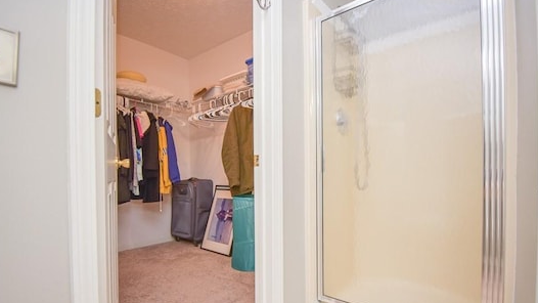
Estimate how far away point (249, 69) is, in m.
2.188
